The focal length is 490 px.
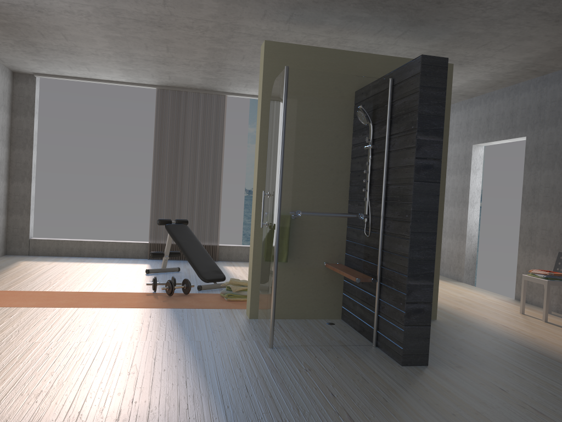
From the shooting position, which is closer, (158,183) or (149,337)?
(149,337)

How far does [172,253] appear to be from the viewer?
6624 millimetres

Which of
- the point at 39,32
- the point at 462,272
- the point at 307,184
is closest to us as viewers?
the point at 307,184

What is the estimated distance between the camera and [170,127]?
25.5 ft

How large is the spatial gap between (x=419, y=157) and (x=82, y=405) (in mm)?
2536

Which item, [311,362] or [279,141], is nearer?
[311,362]

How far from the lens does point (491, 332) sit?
14.6ft

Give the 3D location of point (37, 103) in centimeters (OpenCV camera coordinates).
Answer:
(-378, -167, 755)

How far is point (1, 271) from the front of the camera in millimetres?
6048

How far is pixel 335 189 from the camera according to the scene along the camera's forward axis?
3659 millimetres

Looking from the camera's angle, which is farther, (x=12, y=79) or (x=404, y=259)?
(x=12, y=79)

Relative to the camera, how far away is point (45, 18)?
191 inches

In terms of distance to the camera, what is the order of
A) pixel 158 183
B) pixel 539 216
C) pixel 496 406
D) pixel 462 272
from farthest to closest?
1. pixel 158 183
2. pixel 462 272
3. pixel 539 216
4. pixel 496 406

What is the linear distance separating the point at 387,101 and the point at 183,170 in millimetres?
4798

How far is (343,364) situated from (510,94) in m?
4.81

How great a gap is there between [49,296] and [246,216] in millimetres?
34488

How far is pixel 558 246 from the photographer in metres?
5.50

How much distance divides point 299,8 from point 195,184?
4198 millimetres

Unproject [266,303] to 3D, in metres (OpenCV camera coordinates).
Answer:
(-0.11, 0.72, 3.80)

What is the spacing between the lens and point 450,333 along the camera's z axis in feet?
14.2

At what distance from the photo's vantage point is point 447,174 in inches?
309

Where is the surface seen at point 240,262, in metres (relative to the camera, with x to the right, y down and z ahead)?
(-0.68, 0.85, 8.11)

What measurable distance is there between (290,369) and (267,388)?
1.18 ft
